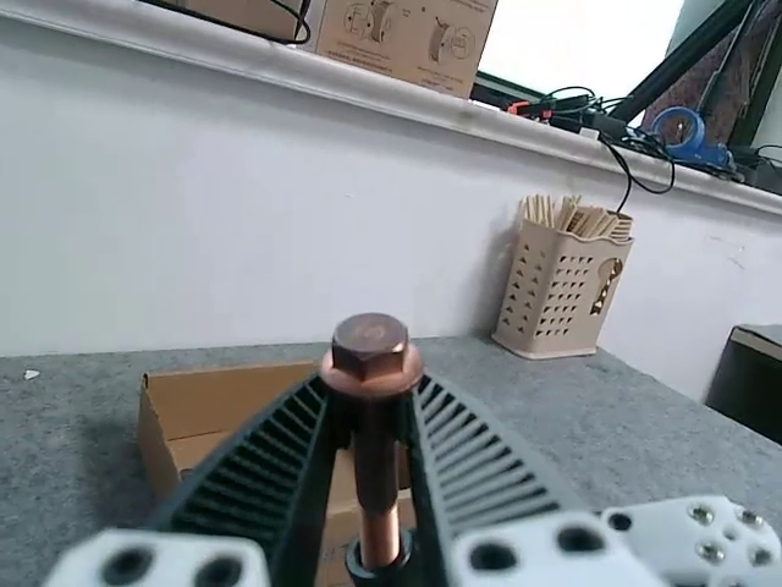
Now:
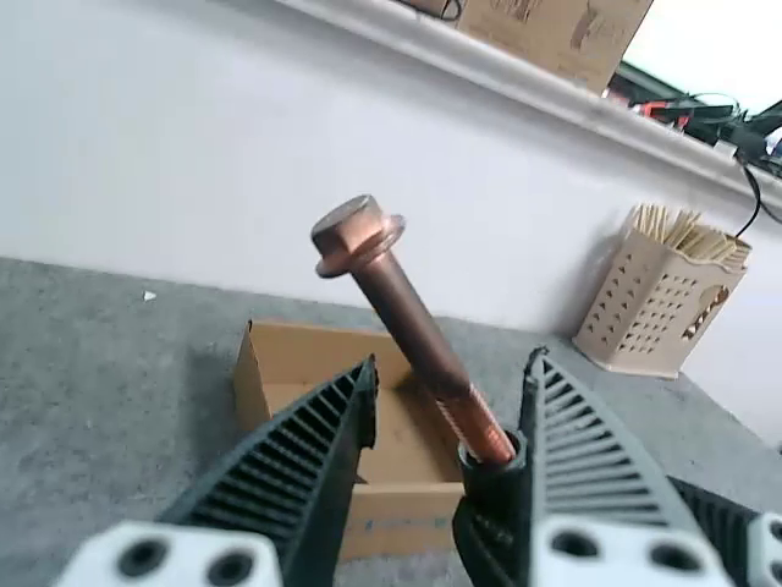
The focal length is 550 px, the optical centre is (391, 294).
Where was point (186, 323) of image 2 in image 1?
[78, 395]
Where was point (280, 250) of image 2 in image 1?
[174, 300]
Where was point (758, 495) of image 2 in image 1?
[687, 447]
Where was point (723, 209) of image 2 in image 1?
[601, 190]
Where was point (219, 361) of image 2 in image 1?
[119, 427]
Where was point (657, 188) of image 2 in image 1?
[538, 179]
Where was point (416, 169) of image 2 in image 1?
[302, 194]
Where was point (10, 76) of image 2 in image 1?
out of view
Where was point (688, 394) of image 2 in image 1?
[609, 365]
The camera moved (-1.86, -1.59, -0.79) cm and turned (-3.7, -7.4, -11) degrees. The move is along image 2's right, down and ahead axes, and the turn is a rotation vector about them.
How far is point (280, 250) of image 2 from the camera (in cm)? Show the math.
Match in image 1: (174, 300)
Lens distortion: small
Corrected for the turn = (174, 300) rotated by (3.7, 7.4, 11) degrees = (258, 232)
Parallax in x = 258 − 280 = -22 px
Pixels from centre = 258 − 391 = -133 px
Depth = (focal length × move right − pixels from centre × move ahead) ÷ parallax = (550 × (-1.86) − (-133) × (-0.79)) ÷ (-22) = (-1023 − 105.07) ÷ (-22) = -1128.07 ÷ (-22) = 51.3 cm
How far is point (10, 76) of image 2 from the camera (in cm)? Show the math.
Match in image 1: out of view, so can't triangulate
Estimated depth ≈ 36.7 cm
